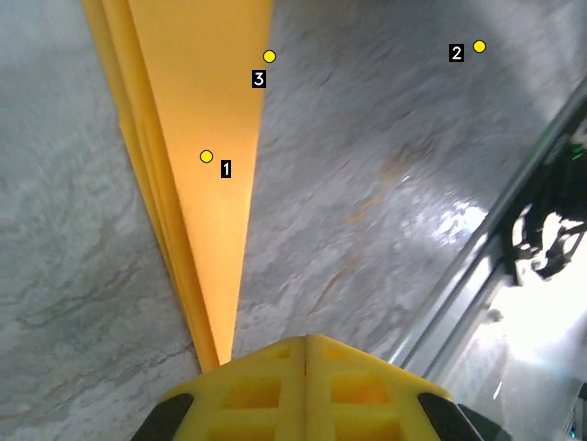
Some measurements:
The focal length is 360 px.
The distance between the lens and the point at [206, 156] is 10.5 cm.
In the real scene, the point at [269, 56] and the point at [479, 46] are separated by 14.1 cm, point to point.
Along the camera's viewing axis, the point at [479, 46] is 19.3 cm out.
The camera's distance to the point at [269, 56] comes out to 11.3 cm.
